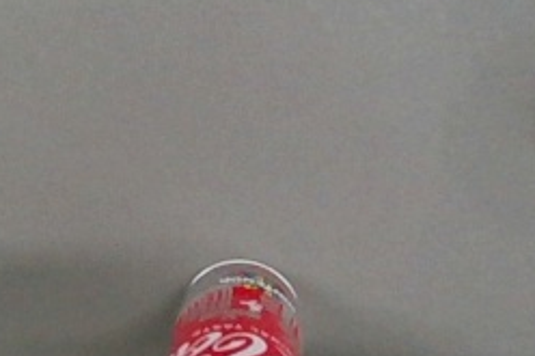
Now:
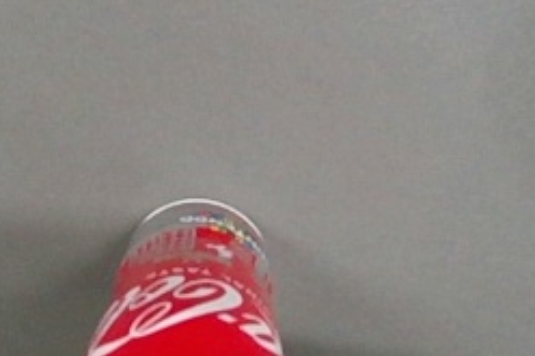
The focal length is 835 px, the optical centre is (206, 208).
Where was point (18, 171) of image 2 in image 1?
[72, 249]
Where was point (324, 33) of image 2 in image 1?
[303, 118]
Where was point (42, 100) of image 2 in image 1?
[85, 192]
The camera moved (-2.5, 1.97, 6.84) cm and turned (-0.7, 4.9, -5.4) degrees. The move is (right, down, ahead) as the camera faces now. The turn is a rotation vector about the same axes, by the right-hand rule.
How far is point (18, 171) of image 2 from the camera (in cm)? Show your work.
Same point in image 1: (72, 249)
Lens distortion: small
Corrected for the turn = (72, 249) rotated by (0.7, -4.9, 5.4) degrees = (-5, 223)
Disparity in y = 223 - 171 = 52 px
Pixels from centre = 223 - 208 = 15 px
Depth = (focal length * move down - pixels from centre * move ahead) / disparity = (835 * 1.97 - 15 * 6.84) / 52 = (1644.95 - 102.6) / 52 = 1542.35 / 52 = 29.7 cm
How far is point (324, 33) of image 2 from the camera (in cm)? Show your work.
Same point in image 1: (303, 118)
Lens distortion: small
Corrected for the turn = (303, 118) rotated by (0.7, -4.9, 5.4) degrees = (240, 114)
Disparity in x = 240 - 324 = -84 px
Pixels from centre = 240 - 206 = 34 px
Depth = (focal length * move right - pixels from centre * move ahead) / disparity = (835 * (-2.5) - 34 * 6.84) / (-84) = (-2087.5 - 232.56) / (-84) = -2320.06 / (-84) = 27.6 cm
